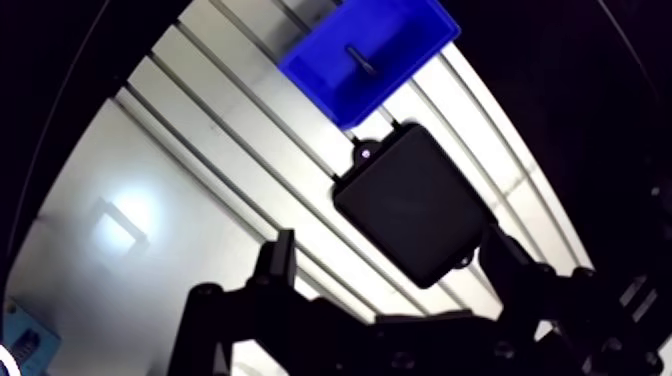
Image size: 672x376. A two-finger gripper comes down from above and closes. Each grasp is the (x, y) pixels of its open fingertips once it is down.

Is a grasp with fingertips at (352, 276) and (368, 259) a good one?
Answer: No

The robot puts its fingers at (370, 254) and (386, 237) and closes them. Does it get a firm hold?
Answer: Yes

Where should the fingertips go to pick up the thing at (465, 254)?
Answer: [[348, 145], [397, 190]]

